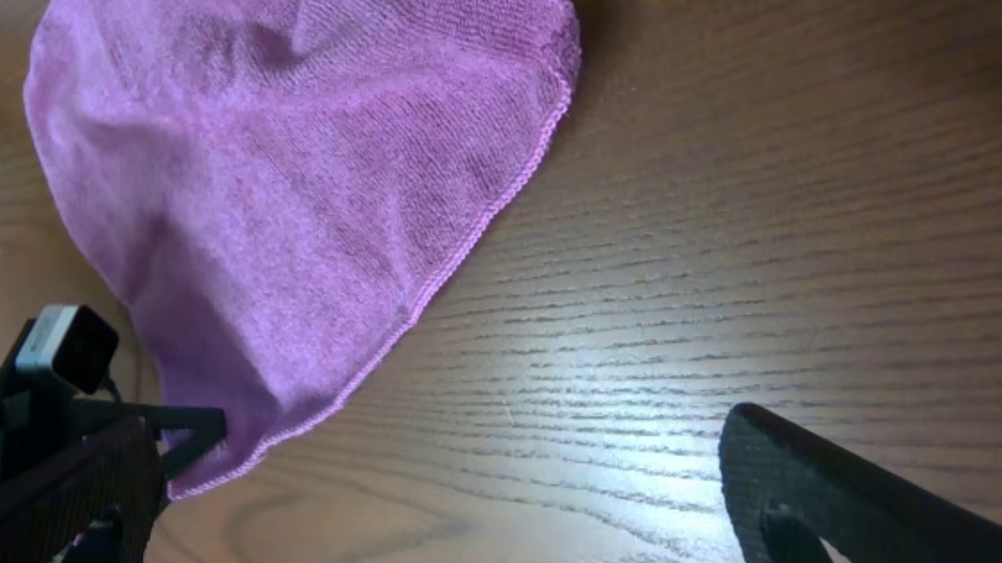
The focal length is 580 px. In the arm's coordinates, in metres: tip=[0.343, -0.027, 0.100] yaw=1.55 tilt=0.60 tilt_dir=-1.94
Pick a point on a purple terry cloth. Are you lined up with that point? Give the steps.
Purple terry cloth: pixel (297, 99)
Where the gripper would land if it went straight down: (619, 283)
Offset right in the picture ≈ -0.122 m
Offset up in the picture ≈ 0.057 m
Picture right, in the arm's axes = (cos(yaw), sin(yaw)) = (cos(1.55), sin(1.55)) = (0.021, 1.000)
Picture up, in the arm's axes = (-sin(yaw), cos(yaw)) = (-1.000, 0.021)
Move = offset right * picture right + offset up * picture up = -0.122 * (0.021, 1.000) + 0.057 * (-1.000, 0.021) = (-0.060, -0.121) m
New position = tip + move = (0.343, -0.027) + (-0.060, -0.121) = (0.283, -0.148) m
Distance to move = sqrt((-0.060)^2 + (-0.121)^2) = 0.135 m
Lined up (within 0.02 m)? 0.135 >= 0.02, so no
